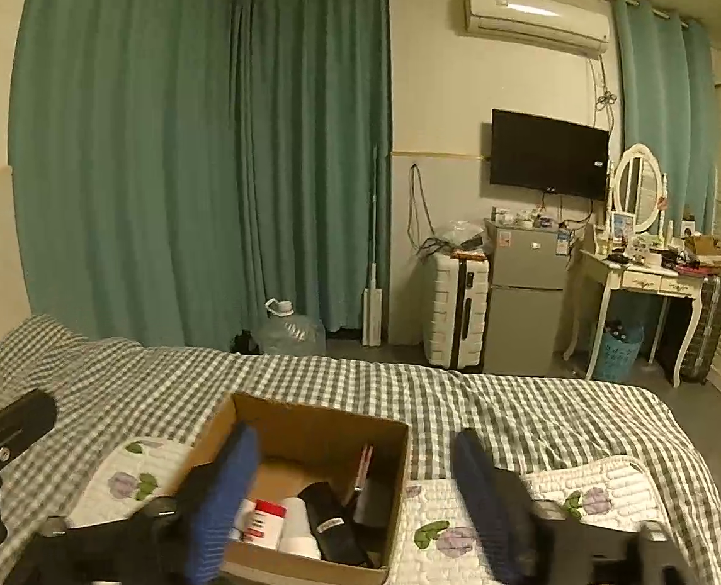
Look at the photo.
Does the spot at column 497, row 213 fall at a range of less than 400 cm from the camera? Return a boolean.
true

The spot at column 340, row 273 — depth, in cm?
Maybe 241.8 cm.

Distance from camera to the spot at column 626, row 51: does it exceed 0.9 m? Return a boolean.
true

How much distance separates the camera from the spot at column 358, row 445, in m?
Its depth is about 0.444 m.

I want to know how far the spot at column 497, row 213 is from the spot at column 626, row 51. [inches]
That's roughly 58.3 in.

